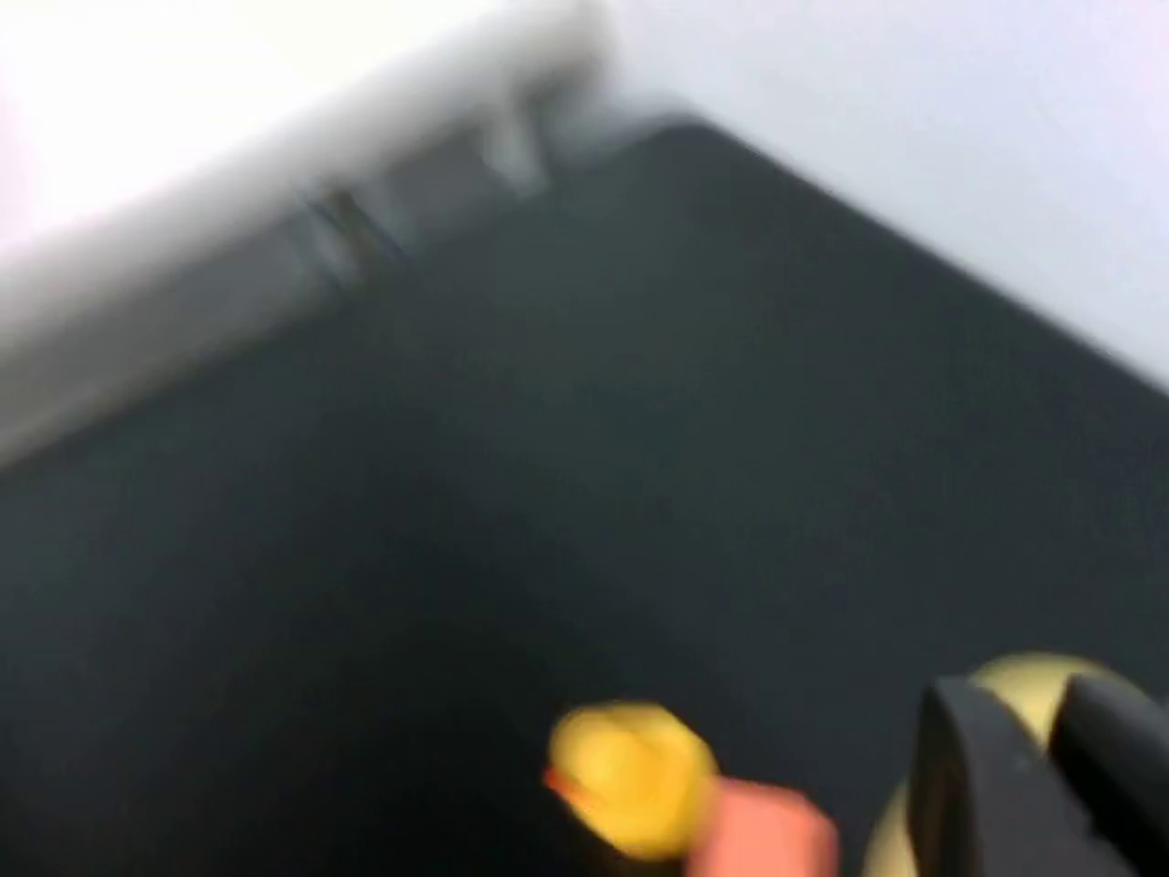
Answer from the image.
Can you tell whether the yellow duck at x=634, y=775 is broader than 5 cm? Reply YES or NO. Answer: YES.
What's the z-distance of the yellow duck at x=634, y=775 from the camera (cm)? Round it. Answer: I'd estimate 40 cm.
